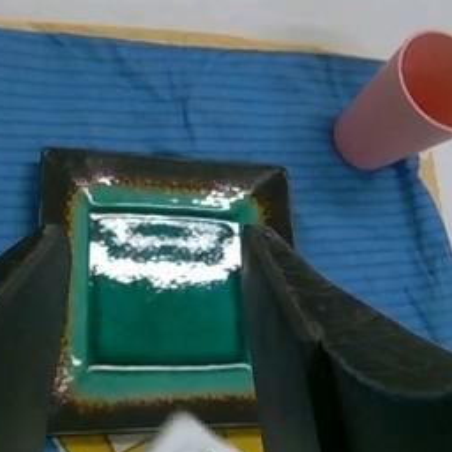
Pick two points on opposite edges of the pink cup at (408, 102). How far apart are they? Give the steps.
Actual size ≈ 7.6 cm
Opposite edges: (391, 59), (427, 147)
Size in pixels = √((427 - 391)² + (147 - 59)²) = 95 px
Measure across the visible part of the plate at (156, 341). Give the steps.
Actual size ≈ 19.5 cm
Opposite edges: (166, 158), (166, 415)
Size in pixels = 415 - 158 = 257 px
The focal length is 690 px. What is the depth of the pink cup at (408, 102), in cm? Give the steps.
Depth = focal length · actual size / size in pixels = 690 · 7.6 / 95 = 55.2 cm
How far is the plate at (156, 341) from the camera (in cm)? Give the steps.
Depth = focal length · actual size / size in pixels = 690 · 19.5 / 257 = 52.4 cm
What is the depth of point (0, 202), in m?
0.522
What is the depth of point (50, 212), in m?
0.512
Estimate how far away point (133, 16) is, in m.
0.622
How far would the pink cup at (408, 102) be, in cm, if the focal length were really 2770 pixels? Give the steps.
Depth = focal length · actual size / size in pixels = 2770 · 7.6 / 95 = 221.6 cm
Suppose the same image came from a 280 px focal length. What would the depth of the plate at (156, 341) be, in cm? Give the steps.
Depth = focal length · actual size / size in pixels = 280 · 19.5 / 257 = 21.2 cm
